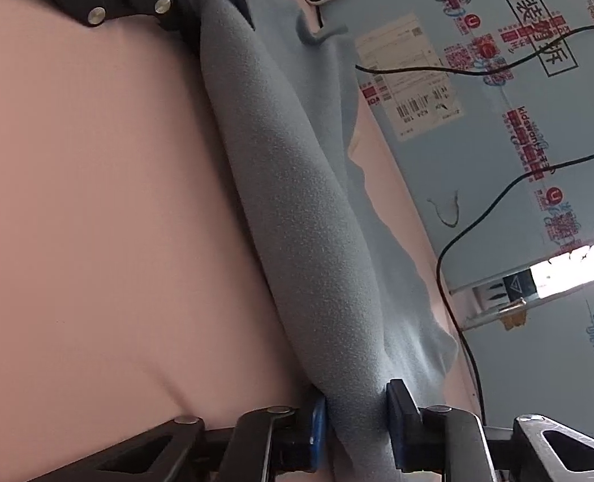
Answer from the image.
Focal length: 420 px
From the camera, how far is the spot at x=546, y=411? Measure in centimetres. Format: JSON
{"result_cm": 35.0}
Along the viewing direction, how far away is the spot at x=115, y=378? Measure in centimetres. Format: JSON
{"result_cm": 9.1}
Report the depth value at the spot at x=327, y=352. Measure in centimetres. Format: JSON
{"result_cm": 13.6}
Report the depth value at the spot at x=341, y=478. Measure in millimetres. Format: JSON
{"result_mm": 128}
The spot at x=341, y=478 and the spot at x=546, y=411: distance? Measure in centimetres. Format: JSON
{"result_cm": 33.7}
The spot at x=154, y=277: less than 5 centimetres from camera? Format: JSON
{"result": false}
